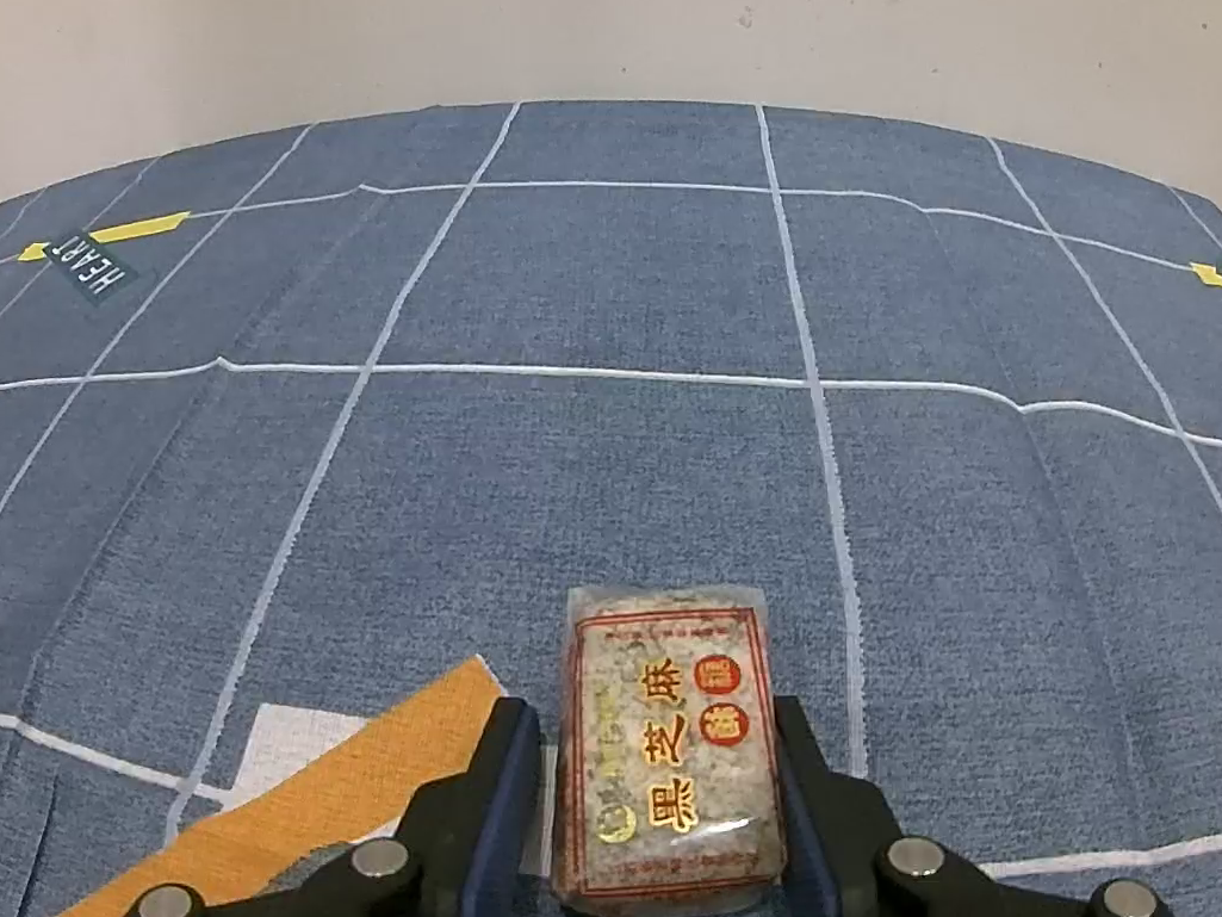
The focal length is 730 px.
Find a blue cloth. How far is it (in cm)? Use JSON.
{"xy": [1133, 581], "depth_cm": 14.5}
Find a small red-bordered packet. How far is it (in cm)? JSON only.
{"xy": [669, 769], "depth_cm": 10.2}
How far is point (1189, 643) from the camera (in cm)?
13.3
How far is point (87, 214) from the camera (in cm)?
31.9
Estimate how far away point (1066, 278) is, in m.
0.24
